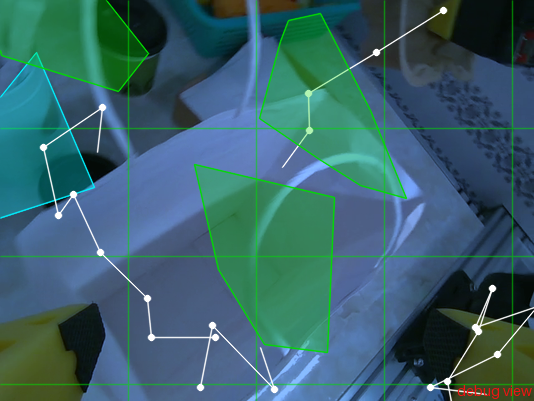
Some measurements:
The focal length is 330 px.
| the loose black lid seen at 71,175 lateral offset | Left 23 centimetres |
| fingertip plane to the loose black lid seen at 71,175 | 29 centimetres |
